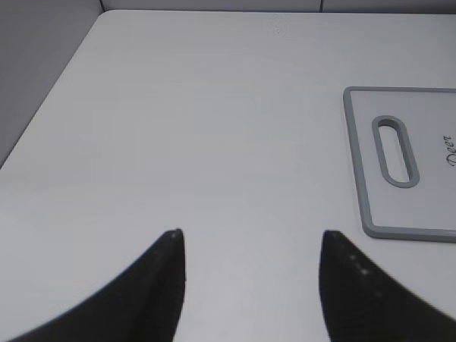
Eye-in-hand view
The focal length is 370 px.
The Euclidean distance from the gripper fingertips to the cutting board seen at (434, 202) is 323 mm.
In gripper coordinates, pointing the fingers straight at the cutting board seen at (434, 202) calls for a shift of 189 mm to the right and 103 mm down.
